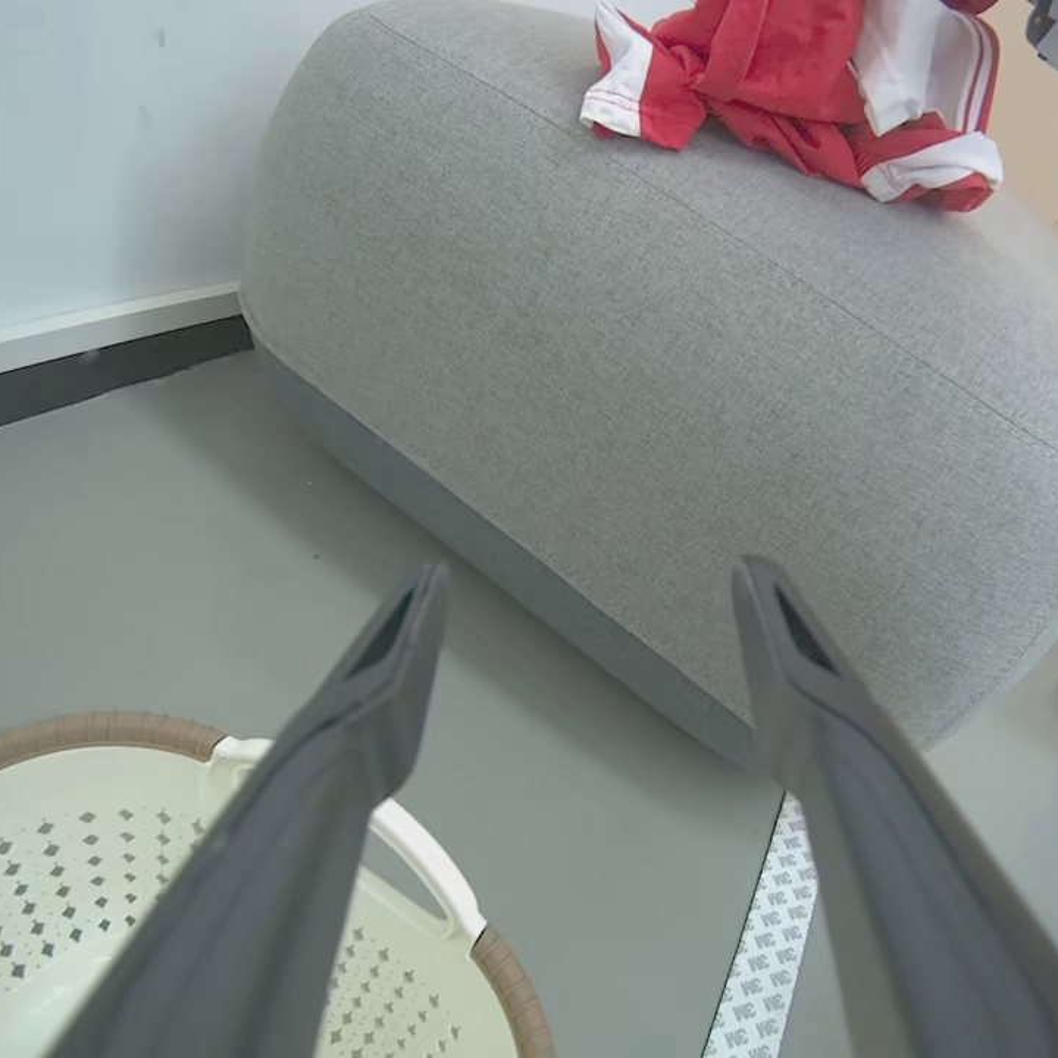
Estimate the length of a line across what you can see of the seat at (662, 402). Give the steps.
Physical size ≈ 30.9 cm
Opposite edges: (564, 637), (766, 155)
Size in pixels = sqrt((766 - 564)^2 + (637 - 155)^2) = 523 px
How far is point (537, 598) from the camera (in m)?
0.48
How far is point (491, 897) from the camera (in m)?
0.39
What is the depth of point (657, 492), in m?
0.39
